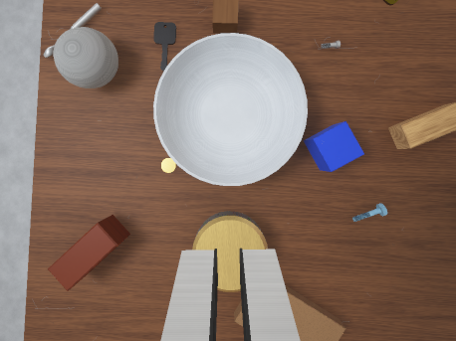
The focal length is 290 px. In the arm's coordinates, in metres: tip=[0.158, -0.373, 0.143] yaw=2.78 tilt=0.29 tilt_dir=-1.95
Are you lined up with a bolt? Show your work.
Bolt: pixel (378, 210)
Where the gripper would land: (226, 191)
Offset right in the picture ≈ 0.180 m
Offset up in the picture ≈ -0.024 m
Picture right, in the arm's axes = (cos(yaw), sin(yaw)) = (cos(2.78), sin(2.78)) = (-0.935, 0.354)
Picture up, in the arm's axes = (-sin(yaw), cos(yaw)) = (-0.354, -0.935)
Move = offset right × picture right + offset up × picture up = 0.180 × (-0.935, 0.354) + (-0.024) × (-0.354, -0.935) = (-0.160, 0.086) m
Goal = tip + move = (0.158, -0.373) + (-0.160, 0.086) = (-0.002, -0.287) m
Distance to move = √((-0.160)² + 0.086²) = 0.182 m
Lined up (within 0.02 m)? 0.182 ≥ 0.02, so no
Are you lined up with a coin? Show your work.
Coin: pixel (168, 165)
Where the gripper would land: (226, 191)
Offset right in the picture ≈ -0.070 m
Offset up in the picture ≈ 0.033 m
Picture right, in the arm's axes = (cos(yaw), sin(yaw)) = (cos(2.78), sin(2.78)) = (-0.935, 0.354)
Picture up, in the arm's axes = (-sin(yaw), cos(yaw)) = (-0.354, -0.935)
Move = offset right × picture right + offset up × picture up = -0.070 × (-0.935, 0.354) + 0.033 × (-0.354, -0.935) = (0.054, -0.056) m
Goal = tip + move = (0.158, -0.373) + (0.054, -0.056) = (0.212, -0.429) m
Distance to move = √(0.054² + (-0.056)²) = 0.078 m
Lined up (within 0.02 m)? 0.078 ≥ 0.02, so no
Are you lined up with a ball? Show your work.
Ball: pixel (86, 58)
Where the gripper would land: (226, 191)
Offset right in the picture ≈ -0.142 m
Offset up in the picture ≈ 0.148 m
Picture right, in the arm's axes = (cos(yaw), sin(yaw)) = (cos(2.78), sin(2.78)) = (-0.935, 0.354)
Picture up, in the arm's axes = (-sin(yaw), cos(yaw)) = (-0.354, -0.935)
Move = offset right × picture right + offset up × picture up = -0.142 × (-0.935, 0.354) + 0.148 × (-0.354, -0.935) = (0.080, -0.189) m
Goal = tip + move = (0.158, -0.373) + (0.080, -0.189) = (0.238, -0.562) m
Distance to move = √(0.080² + (-0.189)²) = 0.205 m
Lined up (within 0.02 m)? 0.205 ≥ 0.02, so no
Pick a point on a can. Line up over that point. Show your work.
Can: pixel (228, 244)
Where the gripper would land: (226, 191)
Offset right in the picture ≈ 0.001 m
Offset up in the picture ≈ -0.053 m
Picture right, in the arm's axes = (cos(yaw), sin(yaw)) = (cos(2.78), sin(2.78)) = (-0.935, 0.354)
Picture up, in the arm's axes = (-sin(yaw), cos(yaw)) = (-0.354, -0.935)
Move = offset right × picture right + offset up × picture up = 0.001 × (-0.935, 0.354) + (-0.053) × (-0.354, -0.935) = (0.018, 0.050) m
Goal = tip + move = (0.158, -0.373) + (0.018, 0.050) = (0.176, -0.323) m
Distance to move = √(0.018² + 0.050²) = 0.053 m
Lined up already (within 0.02 m)? 0.053 ≥ 0.02, so no
